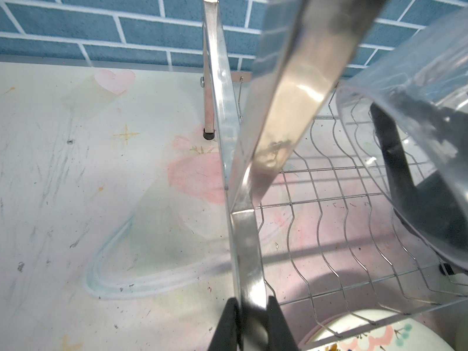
Q: hmm, the dish rack seen at (342, 260)... left of my hand or right?
A: Right.
Q: Suppose you drive the end effector forward by 30 cm. Would you still come up short of the dish rack seen at (342, 260)?
A: No.
